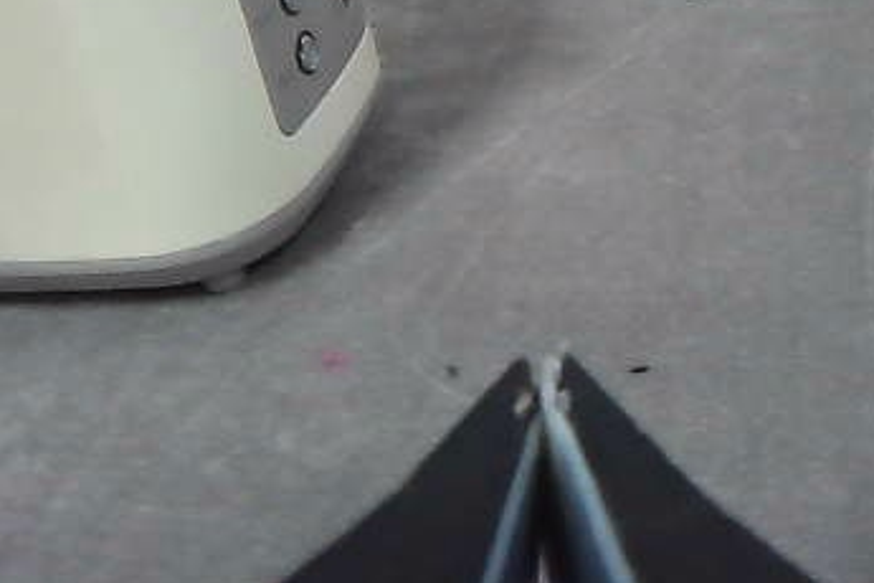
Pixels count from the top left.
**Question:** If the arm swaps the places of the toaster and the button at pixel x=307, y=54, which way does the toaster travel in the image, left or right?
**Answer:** right

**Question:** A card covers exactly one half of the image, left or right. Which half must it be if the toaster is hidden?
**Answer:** left

